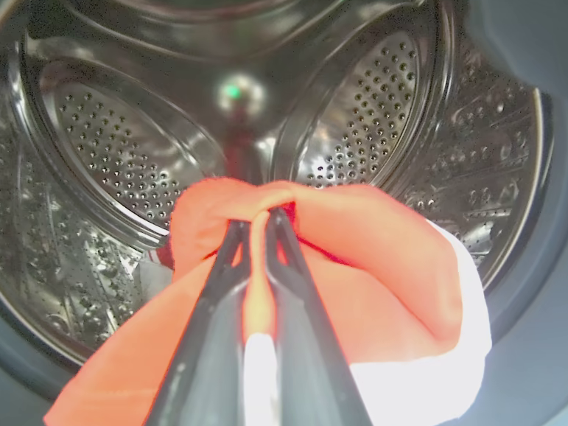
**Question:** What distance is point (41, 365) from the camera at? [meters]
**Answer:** It's about 0.210 m away.

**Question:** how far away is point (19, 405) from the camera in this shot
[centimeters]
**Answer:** Point (19, 405) sits about 18.1 cm away.

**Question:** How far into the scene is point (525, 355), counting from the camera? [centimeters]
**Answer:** I'd estimate 20.3 cm.

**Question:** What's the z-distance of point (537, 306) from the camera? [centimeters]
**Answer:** Depth: 20.3 cm.

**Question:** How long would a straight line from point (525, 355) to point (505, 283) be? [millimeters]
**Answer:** It comes to 44 mm.

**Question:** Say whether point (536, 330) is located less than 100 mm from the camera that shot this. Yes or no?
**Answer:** no

